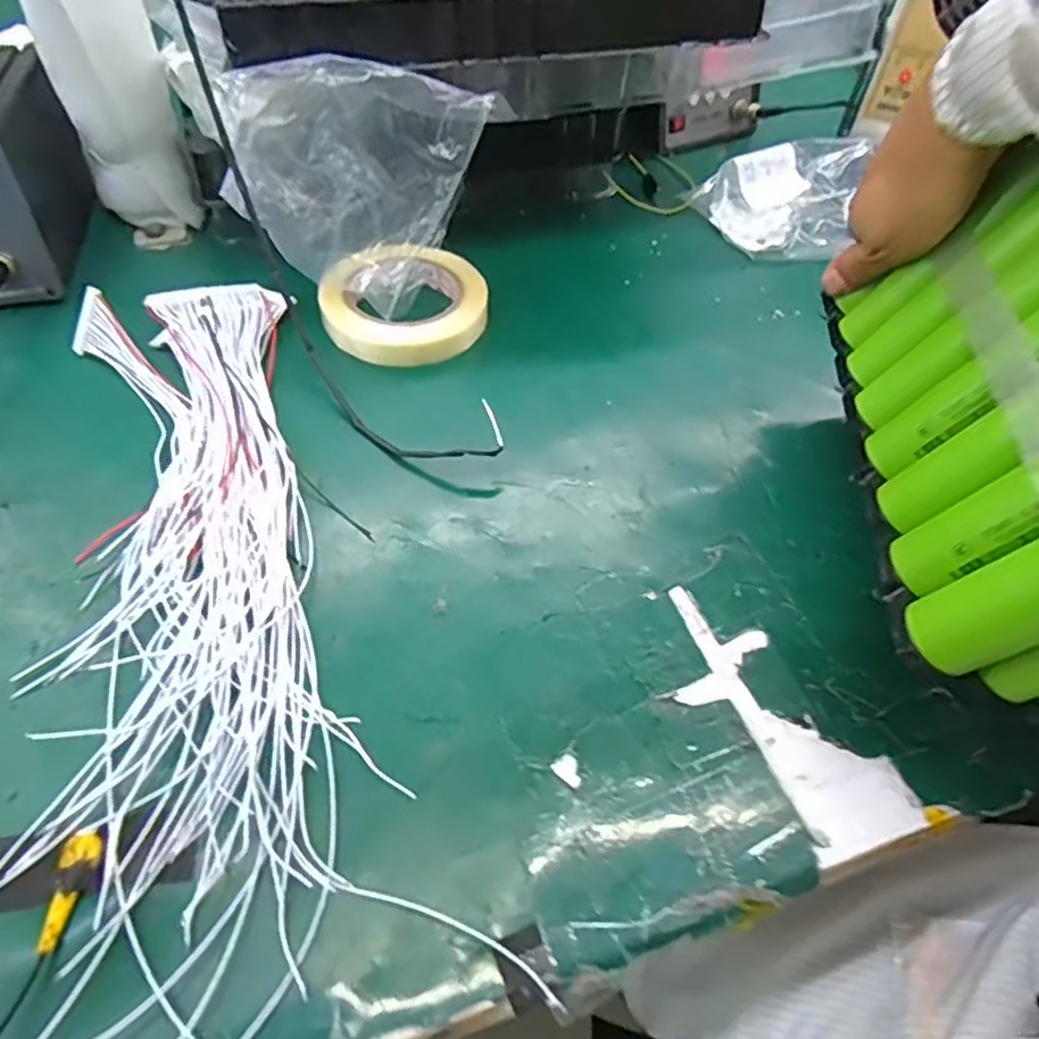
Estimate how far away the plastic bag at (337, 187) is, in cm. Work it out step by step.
Edges: (213, 92), (463, 182)
Real size ≈ 17.7 cm
Size in the image = √((463 - 213)² + (182 - 92)²) = 266 px
Focal length ≈ 700 px
Distance = focal length × real size / size in the image = 700 × 17.7 / 266 = 46.6 cm
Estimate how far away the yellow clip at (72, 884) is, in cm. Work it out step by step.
Edges: (98, 831), (36, 952)
Real size ≈ 5.3 cm
Size in the image = √((98 - 36)² + (952 - 831)²) = 136 px
Distance = focal length × real size / size in the image = 700 × 5.3 / 136 = 27.3 cm
